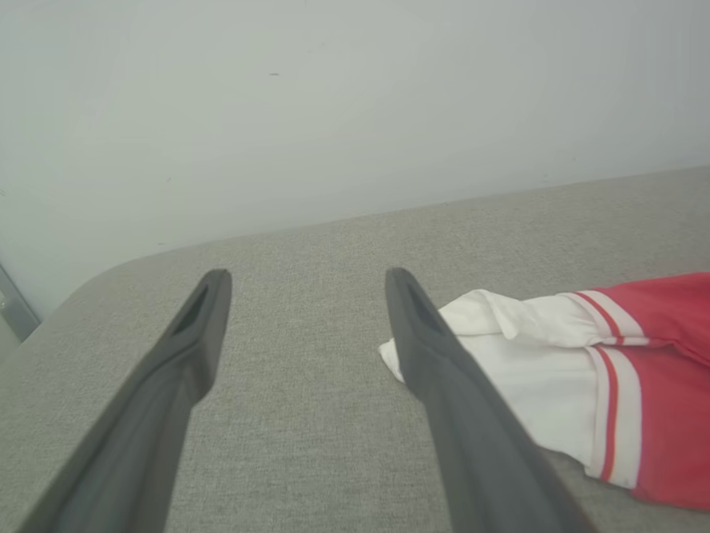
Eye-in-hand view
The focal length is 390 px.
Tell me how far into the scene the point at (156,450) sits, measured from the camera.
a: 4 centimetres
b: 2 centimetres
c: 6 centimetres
c
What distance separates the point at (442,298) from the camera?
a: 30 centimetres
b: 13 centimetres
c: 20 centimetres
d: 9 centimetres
a
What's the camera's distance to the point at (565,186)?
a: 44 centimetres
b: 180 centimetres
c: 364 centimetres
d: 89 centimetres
a
